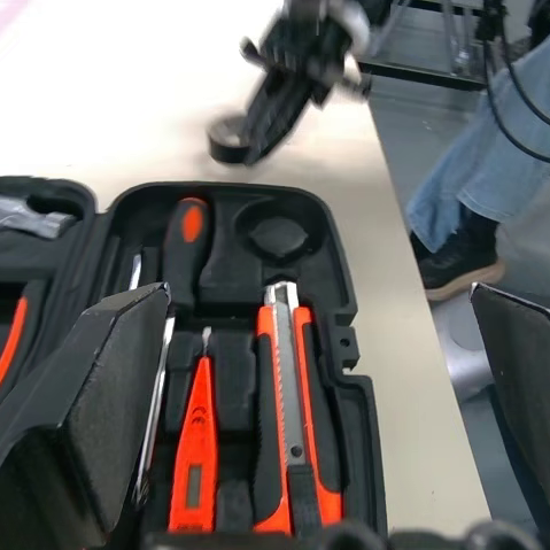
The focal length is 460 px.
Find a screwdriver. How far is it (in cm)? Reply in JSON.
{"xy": [296, 492], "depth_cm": 18.5}
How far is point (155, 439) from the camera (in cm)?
20.1
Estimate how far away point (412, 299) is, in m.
0.29
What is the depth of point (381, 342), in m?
0.26
